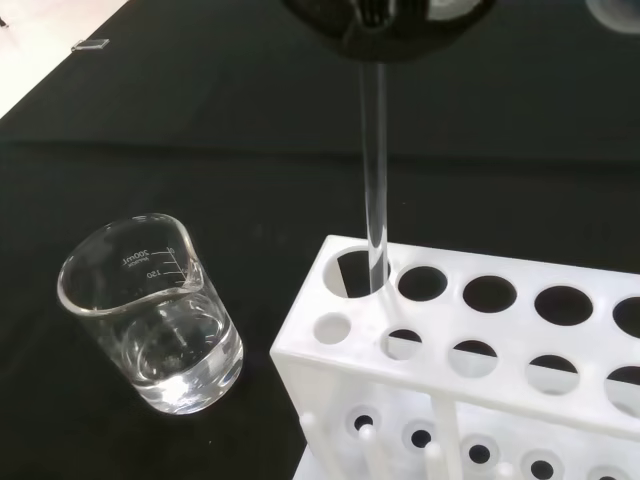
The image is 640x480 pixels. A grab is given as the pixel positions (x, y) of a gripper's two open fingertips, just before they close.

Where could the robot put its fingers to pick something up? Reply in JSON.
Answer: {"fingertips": [[65, 345], [219, 251]]}

